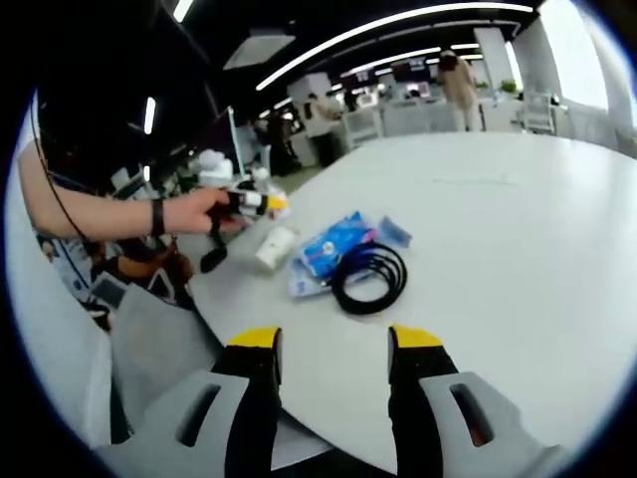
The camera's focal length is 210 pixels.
Seen from the camera, the spot at pixel x=188, y=342 lies at a depth of 12 inches.
In the comparison between the spot at pixel x=450, y=240 and the spot at pixel x=318, y=356, the closer to the camera is the spot at pixel x=318, y=356.
For the spot at pixel x=454, y=123 versus the spot at pixel x=479, y=275, closer to the camera is the spot at pixel x=479, y=275.
The estimated depth of the spot at pixel x=271, y=253 from the camera is 15 inches.
